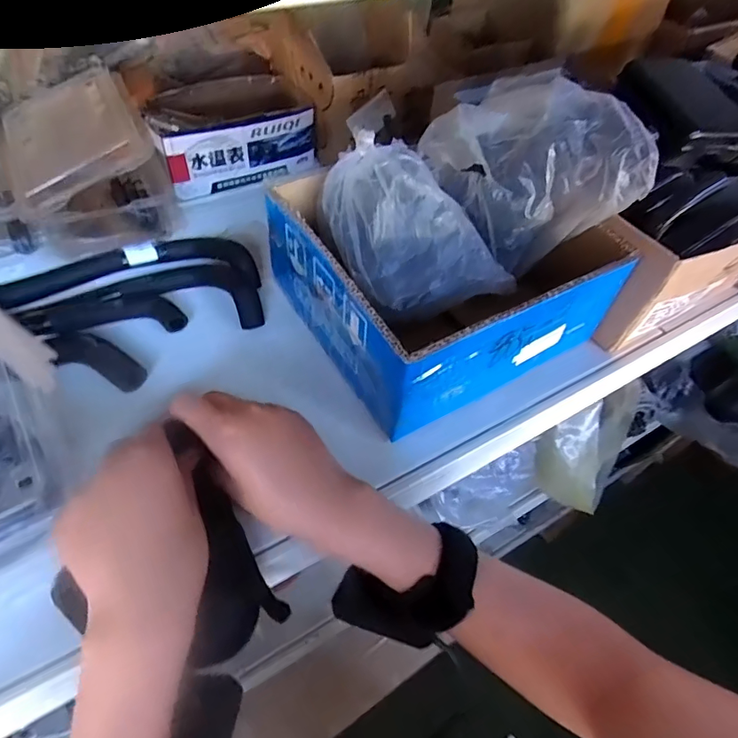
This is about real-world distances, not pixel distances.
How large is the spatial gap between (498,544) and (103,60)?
1.033 meters

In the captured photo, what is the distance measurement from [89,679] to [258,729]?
0.555 metres

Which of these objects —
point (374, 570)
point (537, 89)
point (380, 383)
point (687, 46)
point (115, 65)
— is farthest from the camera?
point (687, 46)

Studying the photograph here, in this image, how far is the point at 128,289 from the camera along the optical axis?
0.440 meters

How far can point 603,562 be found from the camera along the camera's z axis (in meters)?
1.761

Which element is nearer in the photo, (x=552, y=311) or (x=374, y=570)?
(x=374, y=570)

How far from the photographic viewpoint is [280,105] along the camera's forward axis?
625mm

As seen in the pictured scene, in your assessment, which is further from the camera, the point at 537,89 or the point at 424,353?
the point at 537,89

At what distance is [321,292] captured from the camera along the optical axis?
397mm

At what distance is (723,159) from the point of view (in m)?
0.438

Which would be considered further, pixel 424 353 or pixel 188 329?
pixel 188 329

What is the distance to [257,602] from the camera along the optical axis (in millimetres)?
330

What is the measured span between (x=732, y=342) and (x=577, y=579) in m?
1.277

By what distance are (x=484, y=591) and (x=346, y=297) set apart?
21.4cm

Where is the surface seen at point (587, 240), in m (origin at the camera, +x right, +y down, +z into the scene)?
(0.184, -0.108, 0.426)

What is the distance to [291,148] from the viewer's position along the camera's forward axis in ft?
1.912

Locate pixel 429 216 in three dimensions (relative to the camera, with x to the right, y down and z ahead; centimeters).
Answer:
(4.9, -12.3, 41.0)

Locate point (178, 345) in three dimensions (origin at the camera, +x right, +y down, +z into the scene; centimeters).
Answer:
(-16.9, -2.1, 45.1)

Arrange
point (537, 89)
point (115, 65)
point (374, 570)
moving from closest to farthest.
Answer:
point (374, 570)
point (537, 89)
point (115, 65)

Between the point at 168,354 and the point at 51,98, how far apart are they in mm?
284

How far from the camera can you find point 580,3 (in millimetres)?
602

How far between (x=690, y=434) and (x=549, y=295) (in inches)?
25.55

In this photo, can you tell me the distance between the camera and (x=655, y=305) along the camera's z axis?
436mm
